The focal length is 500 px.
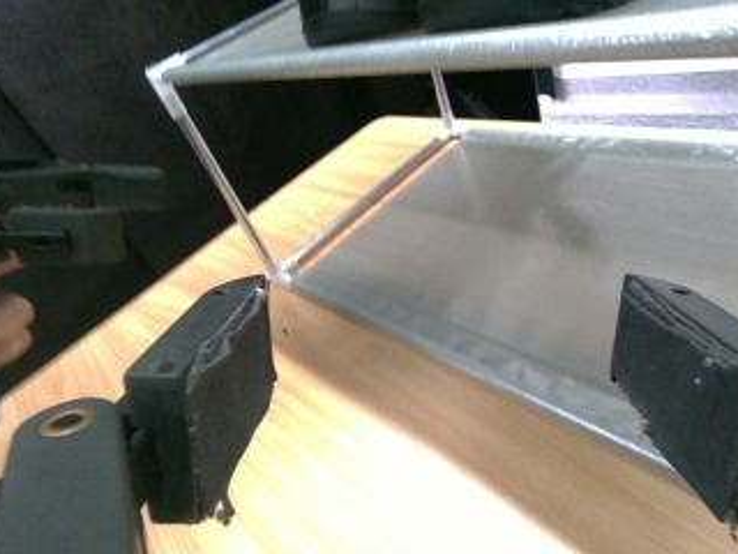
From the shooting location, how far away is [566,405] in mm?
263

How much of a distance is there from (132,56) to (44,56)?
16.6 cm

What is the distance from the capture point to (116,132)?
1169 mm

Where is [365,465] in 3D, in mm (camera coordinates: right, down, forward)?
(-2, 108, 288)

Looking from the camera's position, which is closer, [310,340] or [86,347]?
[310,340]

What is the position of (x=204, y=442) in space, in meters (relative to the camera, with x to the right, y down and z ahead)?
(-0.022, 0.022, 0.069)

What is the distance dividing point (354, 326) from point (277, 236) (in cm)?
19.4

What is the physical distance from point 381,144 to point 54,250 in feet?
1.468

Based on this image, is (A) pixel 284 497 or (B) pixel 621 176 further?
(B) pixel 621 176

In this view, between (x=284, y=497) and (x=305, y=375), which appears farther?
(x=305, y=375)

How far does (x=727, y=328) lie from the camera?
7.2 cm

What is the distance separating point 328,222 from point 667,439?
0.455 metres

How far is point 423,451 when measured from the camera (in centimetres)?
27.9

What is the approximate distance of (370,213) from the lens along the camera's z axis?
1.632ft

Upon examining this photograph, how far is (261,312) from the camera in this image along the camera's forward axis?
8.9 cm

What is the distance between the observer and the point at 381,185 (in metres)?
0.515

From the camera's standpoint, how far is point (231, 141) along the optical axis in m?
1.318

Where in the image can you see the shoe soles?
(420, 12)
